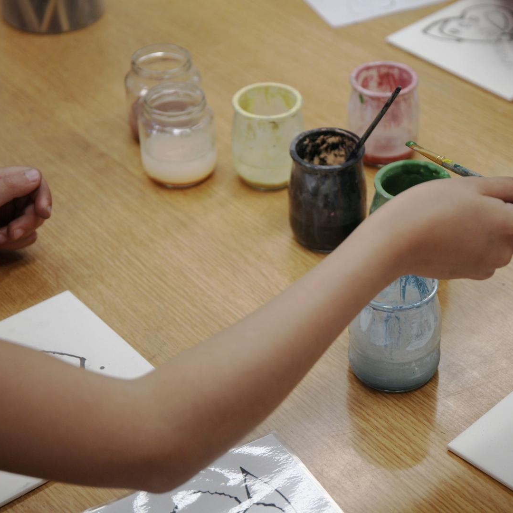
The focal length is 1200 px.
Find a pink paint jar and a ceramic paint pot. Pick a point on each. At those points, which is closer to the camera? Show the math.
Pink paint jar: pixel (373, 101), depth ≈ 105.8 cm
Ceramic paint pot: pixel (326, 187), depth ≈ 96.1 cm
Comparison: 96.1 < 105.8
Answer: ceramic paint pot
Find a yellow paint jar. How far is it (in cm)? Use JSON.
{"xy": [265, 133], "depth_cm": 105.0}
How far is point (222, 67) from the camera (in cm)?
124.8
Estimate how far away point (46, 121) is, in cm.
117.3
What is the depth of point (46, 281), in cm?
98.4
